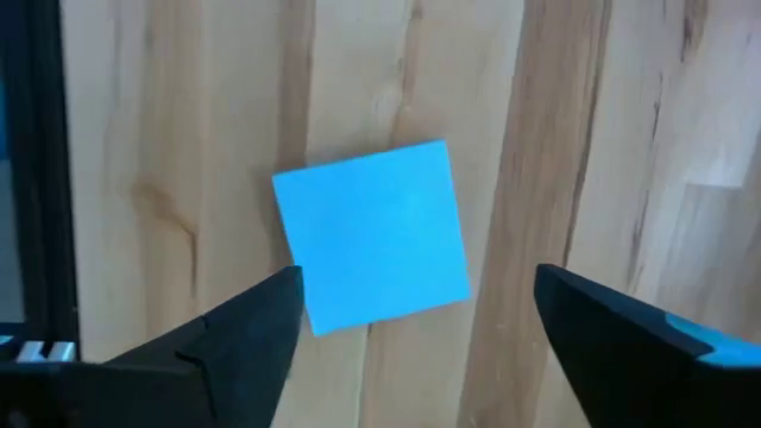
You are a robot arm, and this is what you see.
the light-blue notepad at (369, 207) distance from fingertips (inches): 2.6
